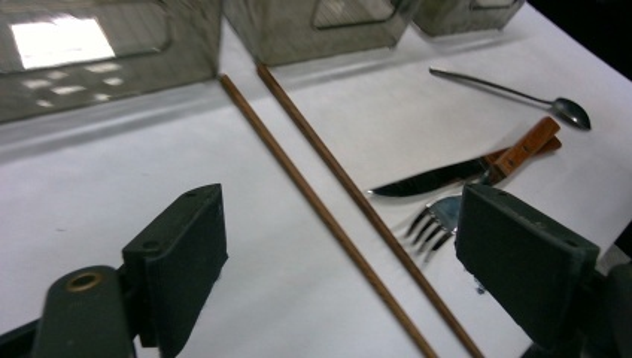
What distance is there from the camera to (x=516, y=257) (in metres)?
0.08

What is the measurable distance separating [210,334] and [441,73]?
0.948 ft

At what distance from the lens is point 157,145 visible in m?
0.18

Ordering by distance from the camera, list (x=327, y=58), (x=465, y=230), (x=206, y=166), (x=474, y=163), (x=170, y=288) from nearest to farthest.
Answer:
(x=170, y=288) < (x=465, y=230) < (x=206, y=166) < (x=474, y=163) < (x=327, y=58)

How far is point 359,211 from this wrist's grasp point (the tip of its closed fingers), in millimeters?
89

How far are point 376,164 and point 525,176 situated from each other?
13.4cm

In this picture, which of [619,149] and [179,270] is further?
[619,149]

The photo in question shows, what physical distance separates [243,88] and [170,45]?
0.06 meters

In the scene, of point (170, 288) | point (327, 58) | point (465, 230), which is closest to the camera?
point (170, 288)

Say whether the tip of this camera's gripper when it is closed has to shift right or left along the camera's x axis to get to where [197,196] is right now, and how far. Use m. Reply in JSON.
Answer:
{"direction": "left", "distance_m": 0.043}

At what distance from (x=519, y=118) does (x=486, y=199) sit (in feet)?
0.89

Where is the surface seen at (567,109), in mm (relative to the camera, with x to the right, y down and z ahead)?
(253, -70, 324)

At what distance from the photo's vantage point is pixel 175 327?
2.73 inches

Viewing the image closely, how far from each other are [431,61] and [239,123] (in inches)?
8.21

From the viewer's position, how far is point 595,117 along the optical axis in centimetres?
34.8

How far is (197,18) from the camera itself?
0.581 ft

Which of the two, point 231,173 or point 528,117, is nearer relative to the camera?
point 231,173

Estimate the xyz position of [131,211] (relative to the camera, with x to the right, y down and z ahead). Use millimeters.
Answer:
(-93, 16, 162)

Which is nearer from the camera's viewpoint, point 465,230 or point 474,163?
point 465,230

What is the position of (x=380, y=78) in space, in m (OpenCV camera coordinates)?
(0.056, -0.087, 0.279)

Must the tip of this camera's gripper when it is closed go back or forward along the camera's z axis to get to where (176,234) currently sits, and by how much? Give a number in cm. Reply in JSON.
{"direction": "back", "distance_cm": 4.3}

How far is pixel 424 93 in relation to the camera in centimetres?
28.5

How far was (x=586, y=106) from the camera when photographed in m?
0.35

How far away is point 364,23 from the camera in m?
0.26

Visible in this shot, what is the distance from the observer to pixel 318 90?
24.8 cm

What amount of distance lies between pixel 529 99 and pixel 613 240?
0.15 metres

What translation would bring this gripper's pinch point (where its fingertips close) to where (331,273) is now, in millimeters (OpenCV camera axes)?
(-1, 43, 60)
